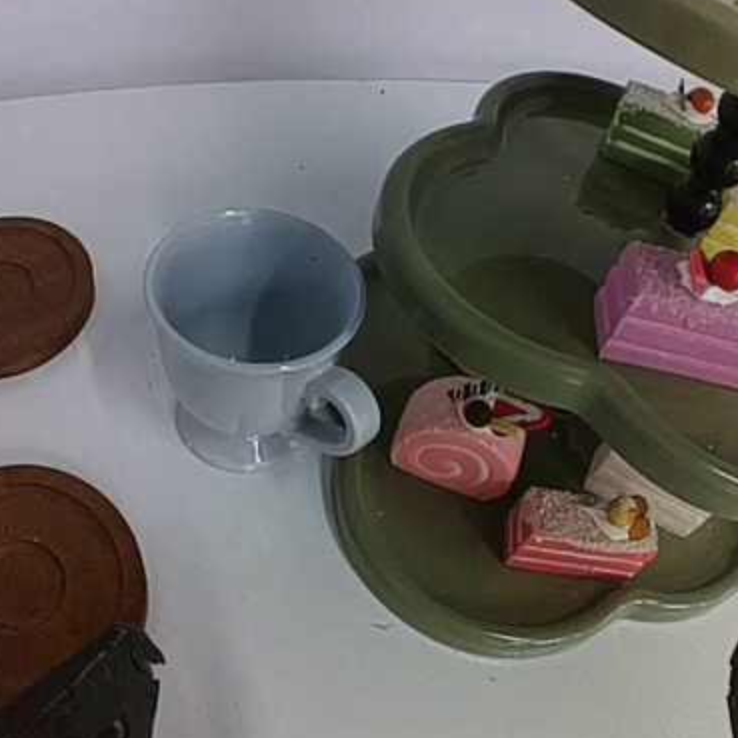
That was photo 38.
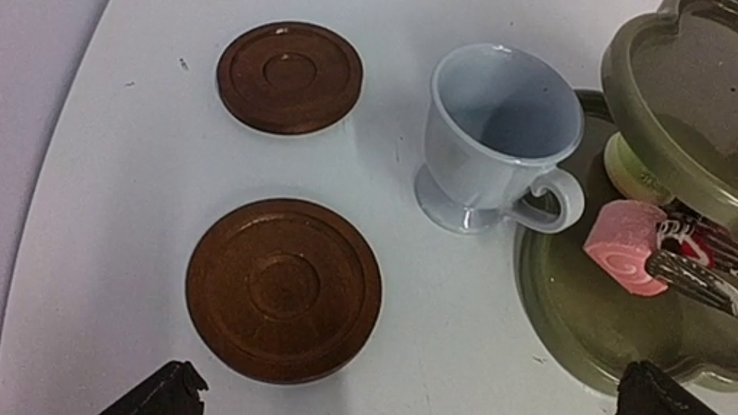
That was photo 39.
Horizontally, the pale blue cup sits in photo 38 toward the left.
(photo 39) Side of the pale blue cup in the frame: right.
